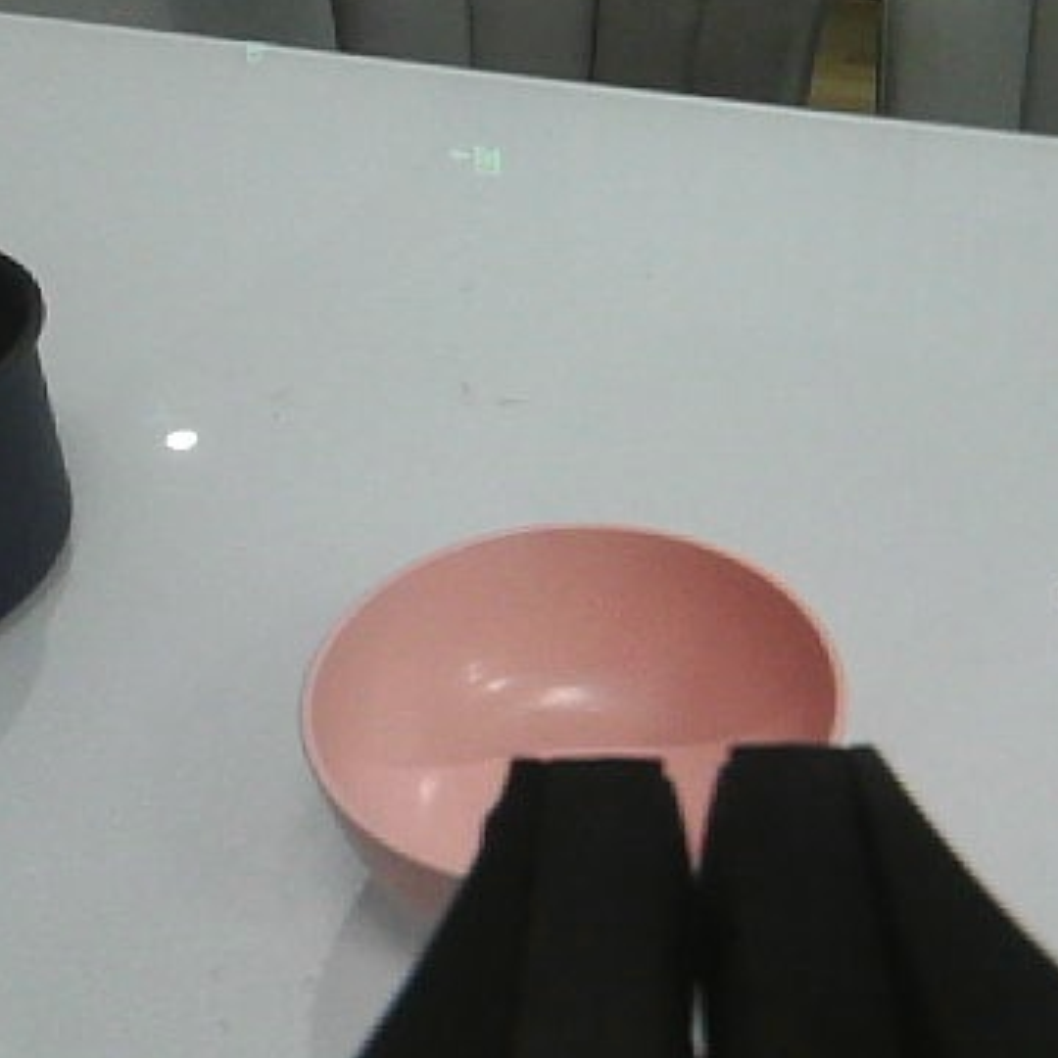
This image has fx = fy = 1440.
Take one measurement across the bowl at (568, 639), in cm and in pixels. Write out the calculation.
Actual size: about 13.2 cm
Opposite edges: (308, 745), (830, 644)
Apparent size = sqrt((830 - 308)^2 + (745 - 644)^2) = 532 px
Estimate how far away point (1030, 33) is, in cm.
120.8
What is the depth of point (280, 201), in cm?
75.5
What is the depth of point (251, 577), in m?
0.484
